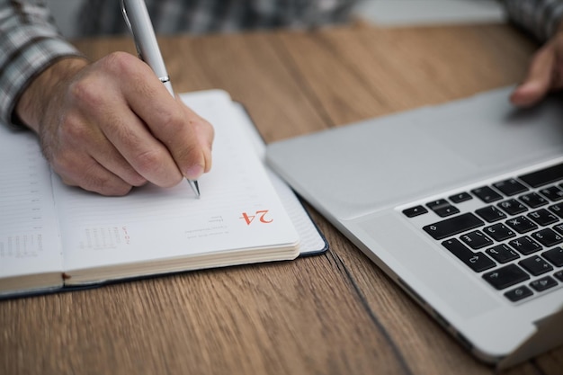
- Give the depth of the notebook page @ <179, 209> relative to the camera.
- approximately 54.7 cm
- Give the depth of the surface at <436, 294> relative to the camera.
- approximately 49.7 cm
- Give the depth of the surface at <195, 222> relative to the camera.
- approximately 53.7 cm
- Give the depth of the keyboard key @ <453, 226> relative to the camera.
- approximately 54.0 cm
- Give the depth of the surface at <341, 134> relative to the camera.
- approximately 64.6 cm
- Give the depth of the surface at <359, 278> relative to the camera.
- approximately 53.0 cm
